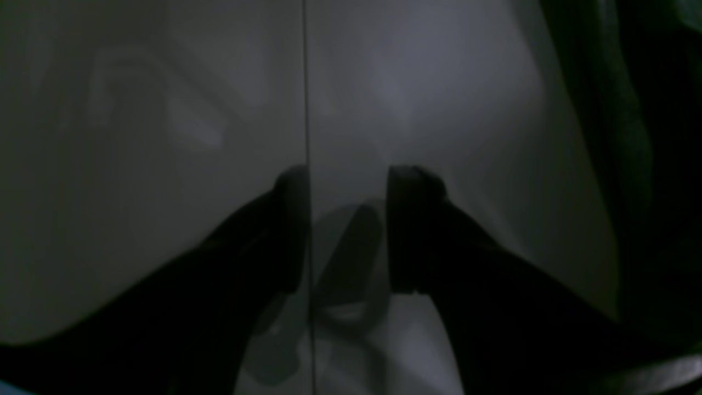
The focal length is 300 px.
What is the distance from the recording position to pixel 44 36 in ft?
0.340

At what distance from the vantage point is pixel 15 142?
0.100m

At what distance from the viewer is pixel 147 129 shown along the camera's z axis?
0.107 m

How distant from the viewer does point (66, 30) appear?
0.345 feet

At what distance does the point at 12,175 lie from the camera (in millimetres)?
100
